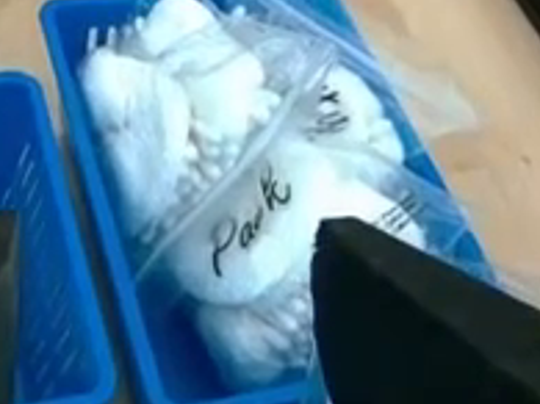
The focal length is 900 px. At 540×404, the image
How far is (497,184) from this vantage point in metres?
0.387

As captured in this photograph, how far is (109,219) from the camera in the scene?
0.848 feet

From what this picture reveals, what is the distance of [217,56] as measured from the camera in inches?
10.99

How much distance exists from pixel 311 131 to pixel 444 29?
16.4 centimetres

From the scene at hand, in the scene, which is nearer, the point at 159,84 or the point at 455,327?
the point at 455,327

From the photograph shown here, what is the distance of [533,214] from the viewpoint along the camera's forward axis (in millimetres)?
383

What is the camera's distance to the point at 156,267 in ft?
0.907

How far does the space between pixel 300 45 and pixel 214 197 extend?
0.189 ft

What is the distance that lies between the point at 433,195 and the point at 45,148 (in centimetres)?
11.2

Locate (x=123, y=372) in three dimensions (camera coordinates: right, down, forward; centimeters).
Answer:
(-4.8, 5.4, 29.1)

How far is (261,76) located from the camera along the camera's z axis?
275 millimetres

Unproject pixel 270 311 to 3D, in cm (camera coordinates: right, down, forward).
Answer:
(-0.2, 3.1, 27.0)

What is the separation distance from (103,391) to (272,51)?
114mm

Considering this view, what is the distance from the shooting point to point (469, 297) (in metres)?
0.088

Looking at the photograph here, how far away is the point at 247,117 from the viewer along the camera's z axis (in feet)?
0.899

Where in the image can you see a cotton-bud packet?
[236,156]
